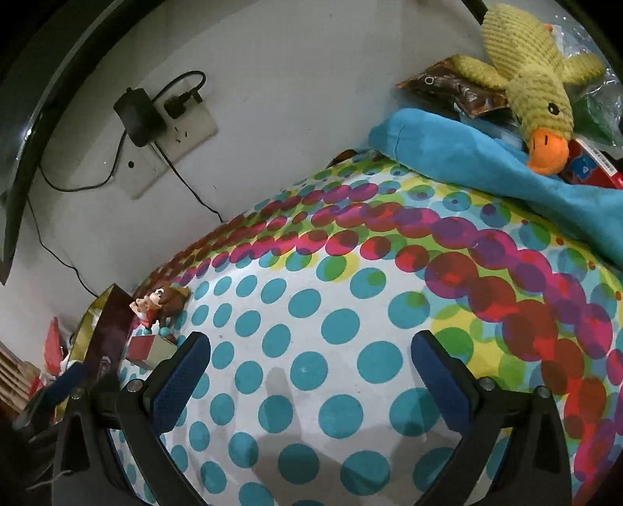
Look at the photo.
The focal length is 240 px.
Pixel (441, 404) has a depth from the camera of 7.0 cm.
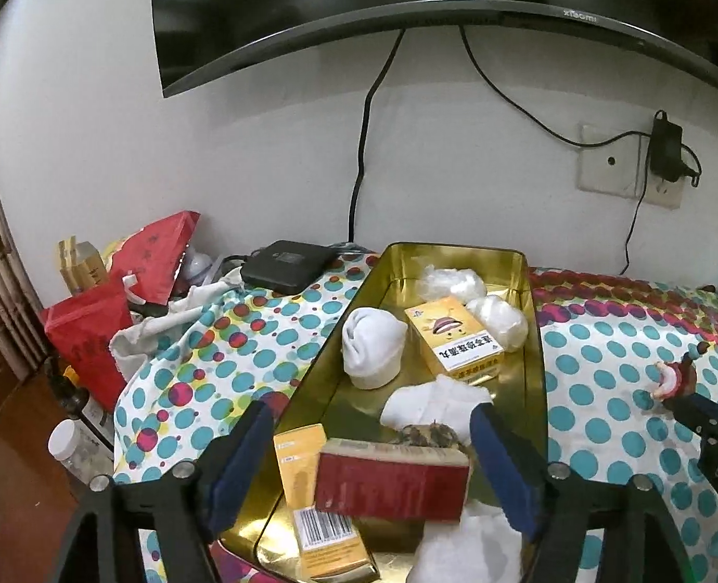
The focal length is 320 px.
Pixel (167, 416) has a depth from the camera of 25.2 cm.
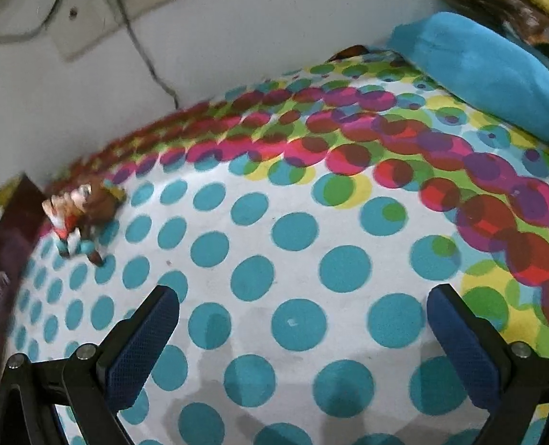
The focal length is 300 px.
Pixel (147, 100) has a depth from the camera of 28.7 cm.
